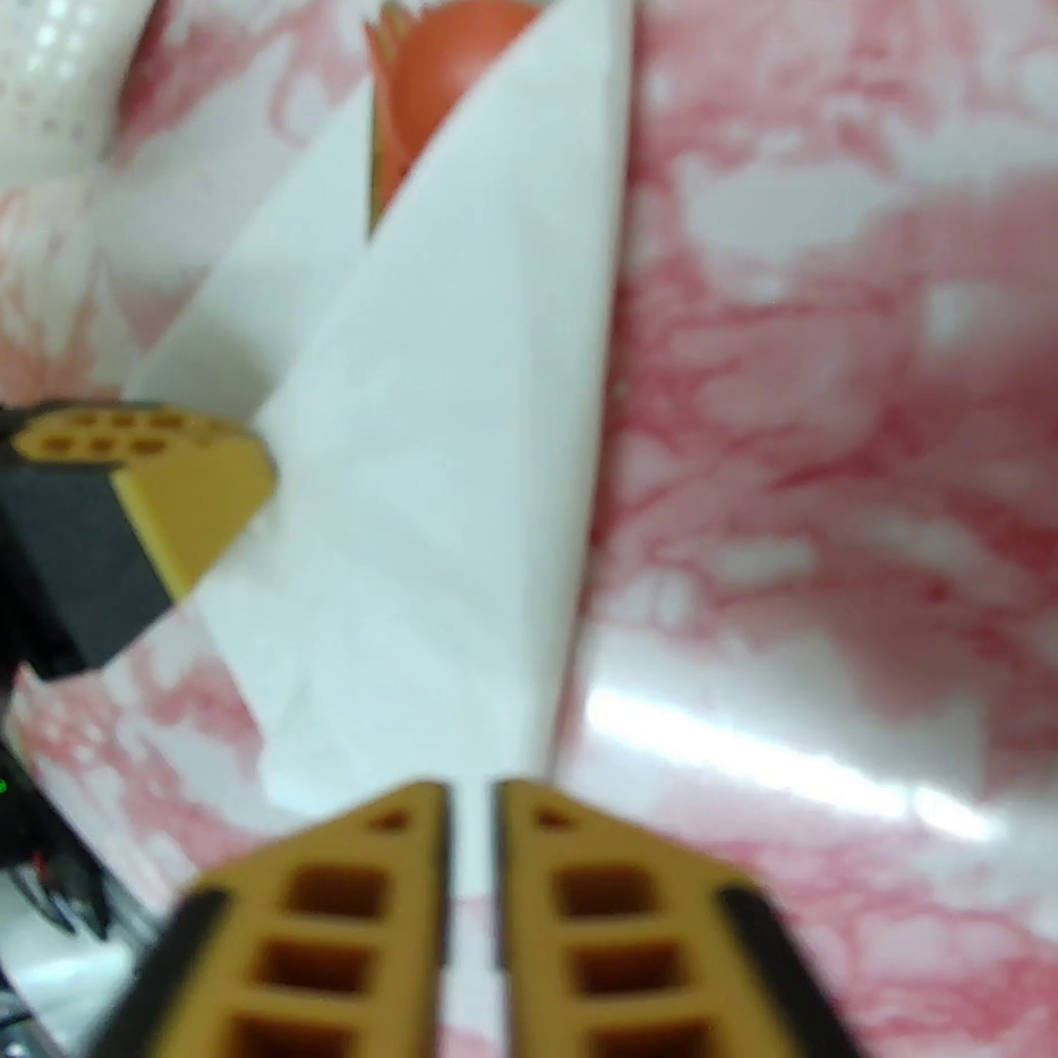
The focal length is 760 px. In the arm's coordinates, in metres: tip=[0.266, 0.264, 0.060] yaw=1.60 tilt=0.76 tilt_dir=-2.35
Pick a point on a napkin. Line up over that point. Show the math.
Napkin: at (420, 370)
Spot straight below the gripper: (643, 712)
Error right in the image ≈ -0.041 m
Error up in the image ≈ 0.067 m
Image right, in the arm's axes = (cos(yaw), sin(yaw)) = (cos(1.60), sin(1.60)) = (-0.029, 1.000)
Image up, in the arm's axes = (-sin(yaw), cos(yaw)) = (-1.000, -0.029)
Move = error right · image right + error up · image up = -0.041 · (-0.029, 1.000) + 0.067 · (-1.000, -0.029) = (-0.066, -0.043) m
New position = tip + move = (0.266, 0.264) + (-0.066, -0.043) = (0.200, 0.221) m
Distance to move = √((-0.066)² + (-0.043)²) = 0.079 m
Lined up before moving (within 0.02 m)? 0.079 ≥ 0.02, so no
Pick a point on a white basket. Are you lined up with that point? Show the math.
White basket: at (13, 8)
Spot straight below the gripper: (643, 712)
Error right in the image ≈ -0.162 m
Error up in the image ≈ 0.194 m
Image right, in the arm's axes = (cos(yaw), sin(yaw)) = (cos(1.60), sin(1.60)) = (-0.029, 1.000)
Image up, in the arm's axes = (-sin(yaw), cos(yaw)) = (-1.000, -0.029)
Move = error right · image right + error up · image up = -0.162 · (-0.029, 1.000) + 0.194 · (-1.000, -0.029) = (-0.189, -0.168) m
New position = tip + move = (0.266, 0.264) + (-0.189, -0.168) = (0.077, 0.096) m
Distance to move = √((-0.189)² + (-0.168)²) = 0.253 m
Lined up (within 0.02 m)? 0.253 ≥ 0.02, so no
